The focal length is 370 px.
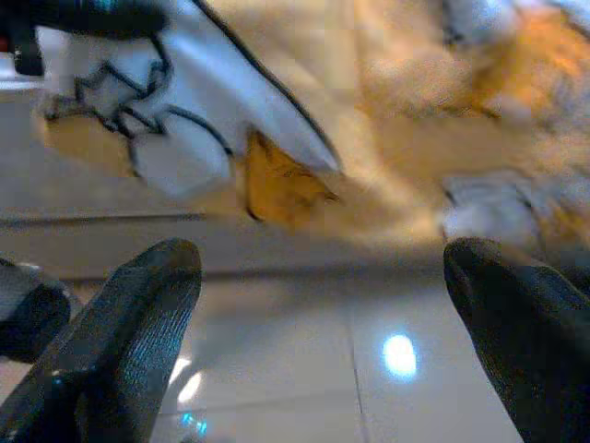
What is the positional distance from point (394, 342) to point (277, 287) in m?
0.263

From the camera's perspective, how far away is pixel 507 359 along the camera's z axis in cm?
7.7

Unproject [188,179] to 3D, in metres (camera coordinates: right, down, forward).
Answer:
(-0.109, -0.041, 0.390)

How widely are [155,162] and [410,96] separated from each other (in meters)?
0.249

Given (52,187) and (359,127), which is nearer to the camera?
(359,127)

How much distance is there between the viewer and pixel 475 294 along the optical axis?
0.088 meters

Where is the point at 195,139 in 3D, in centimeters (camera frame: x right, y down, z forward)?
(-8.7, -7.0, 33.5)

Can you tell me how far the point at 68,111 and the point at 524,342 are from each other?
365mm

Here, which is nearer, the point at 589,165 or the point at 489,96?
the point at 489,96

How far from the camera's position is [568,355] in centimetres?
6.1

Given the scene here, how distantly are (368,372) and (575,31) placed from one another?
627 mm

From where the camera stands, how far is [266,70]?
30.4 cm

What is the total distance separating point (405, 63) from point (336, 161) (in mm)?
104

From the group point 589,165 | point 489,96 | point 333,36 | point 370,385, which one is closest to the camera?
point 333,36

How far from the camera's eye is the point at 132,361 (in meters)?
0.064

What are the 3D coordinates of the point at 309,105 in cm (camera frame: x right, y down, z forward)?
(1.3, -9.6, 32.0)

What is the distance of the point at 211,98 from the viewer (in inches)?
12.40

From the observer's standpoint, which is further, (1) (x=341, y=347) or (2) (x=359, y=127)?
(1) (x=341, y=347)

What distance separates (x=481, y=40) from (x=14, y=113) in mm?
396

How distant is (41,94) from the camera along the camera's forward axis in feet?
1.021

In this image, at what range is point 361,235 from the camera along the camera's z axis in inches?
16.90

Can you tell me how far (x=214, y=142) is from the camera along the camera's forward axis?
1.122ft

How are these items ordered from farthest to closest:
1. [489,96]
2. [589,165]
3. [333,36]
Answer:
[589,165], [489,96], [333,36]
